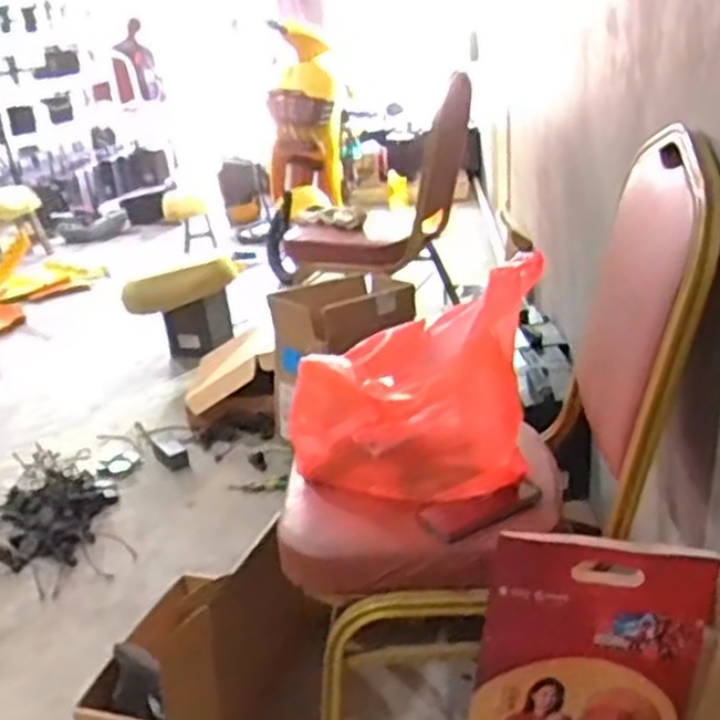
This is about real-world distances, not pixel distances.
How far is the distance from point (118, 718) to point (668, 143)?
121.1 cm

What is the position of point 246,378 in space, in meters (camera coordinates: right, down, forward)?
(-0.320, 0.055, 2.406)

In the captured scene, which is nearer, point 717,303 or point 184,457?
point 717,303

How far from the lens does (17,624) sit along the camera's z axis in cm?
172.6

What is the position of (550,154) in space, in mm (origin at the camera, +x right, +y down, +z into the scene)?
(593, -638, 2564)

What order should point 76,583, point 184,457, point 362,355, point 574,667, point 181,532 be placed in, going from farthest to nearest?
1. point 184,457
2. point 181,532
3. point 76,583
4. point 362,355
5. point 574,667

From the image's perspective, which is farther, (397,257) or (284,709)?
(397,257)

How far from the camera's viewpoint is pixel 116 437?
2.463 metres

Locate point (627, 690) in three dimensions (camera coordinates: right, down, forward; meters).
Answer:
(0.349, 0.432, 1.046)

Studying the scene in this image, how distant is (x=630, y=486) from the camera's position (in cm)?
99.8

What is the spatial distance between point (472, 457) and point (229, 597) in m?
0.406

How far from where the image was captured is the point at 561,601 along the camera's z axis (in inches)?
39.30

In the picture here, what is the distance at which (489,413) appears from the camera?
3.548 feet

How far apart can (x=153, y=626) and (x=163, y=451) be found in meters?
0.811

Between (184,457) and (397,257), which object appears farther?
(397,257)

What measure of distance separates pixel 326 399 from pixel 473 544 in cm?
30.2

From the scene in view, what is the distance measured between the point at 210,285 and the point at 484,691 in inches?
82.12

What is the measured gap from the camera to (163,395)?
2777 mm

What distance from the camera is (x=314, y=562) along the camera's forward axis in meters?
1.051

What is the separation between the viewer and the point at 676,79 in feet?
3.700

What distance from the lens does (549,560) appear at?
996mm

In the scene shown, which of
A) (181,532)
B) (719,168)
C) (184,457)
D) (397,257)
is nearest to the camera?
(719,168)

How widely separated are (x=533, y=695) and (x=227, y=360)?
1881mm
